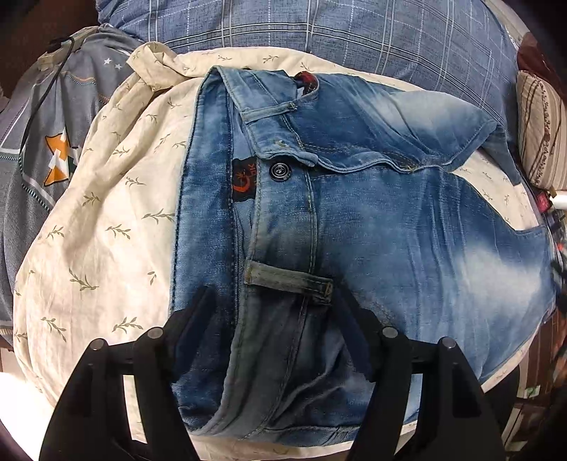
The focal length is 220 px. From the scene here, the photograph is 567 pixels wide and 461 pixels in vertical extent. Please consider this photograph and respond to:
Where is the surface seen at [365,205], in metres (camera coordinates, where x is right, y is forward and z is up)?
(0.056, 0.125, 0.016)

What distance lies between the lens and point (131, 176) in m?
0.15

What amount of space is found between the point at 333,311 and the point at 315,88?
0.21 m

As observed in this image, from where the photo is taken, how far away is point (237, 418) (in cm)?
7.1

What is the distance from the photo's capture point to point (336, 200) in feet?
0.41

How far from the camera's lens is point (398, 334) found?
6.7cm

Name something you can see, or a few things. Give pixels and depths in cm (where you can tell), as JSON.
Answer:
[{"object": "striped cushion", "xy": [538, 131]}, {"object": "cream leaf-print cloth", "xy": [106, 212], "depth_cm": 13.1}, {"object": "orange star", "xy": [53, 159]}]

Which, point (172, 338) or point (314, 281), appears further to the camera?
point (314, 281)

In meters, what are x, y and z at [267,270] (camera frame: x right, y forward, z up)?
(-0.003, 0.104, -0.018)

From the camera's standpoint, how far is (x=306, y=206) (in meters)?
0.12

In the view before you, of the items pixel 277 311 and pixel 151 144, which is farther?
pixel 151 144

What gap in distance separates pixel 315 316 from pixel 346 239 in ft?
0.15

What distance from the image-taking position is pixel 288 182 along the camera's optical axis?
12.8 centimetres

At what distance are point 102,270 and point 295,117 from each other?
7.38 inches

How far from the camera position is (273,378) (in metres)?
0.09

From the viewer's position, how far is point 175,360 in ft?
0.20

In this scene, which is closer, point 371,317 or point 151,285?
point 371,317

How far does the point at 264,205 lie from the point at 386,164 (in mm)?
99
